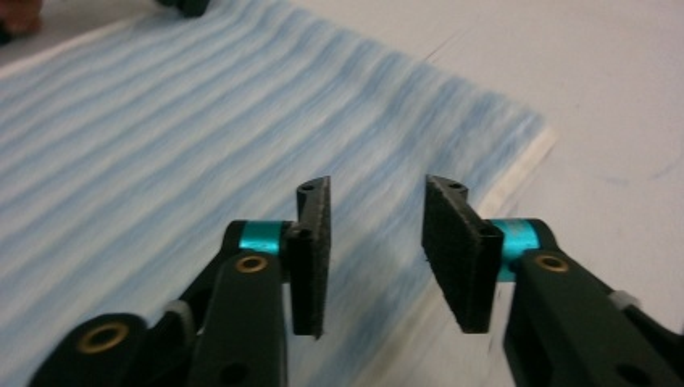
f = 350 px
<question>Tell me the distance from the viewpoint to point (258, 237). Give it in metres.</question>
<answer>0.078 meters.</answer>
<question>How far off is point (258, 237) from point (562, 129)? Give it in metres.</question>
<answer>0.168 meters.</answer>
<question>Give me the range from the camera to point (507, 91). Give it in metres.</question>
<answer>0.194 meters.</answer>
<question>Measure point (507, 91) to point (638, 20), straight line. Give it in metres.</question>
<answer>0.125 meters.</answer>
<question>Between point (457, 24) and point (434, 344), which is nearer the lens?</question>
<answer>Point (434, 344).</answer>
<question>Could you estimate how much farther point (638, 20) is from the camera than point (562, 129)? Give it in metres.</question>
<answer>0.055 meters.</answer>
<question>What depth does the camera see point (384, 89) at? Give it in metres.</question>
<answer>0.196 meters.</answer>
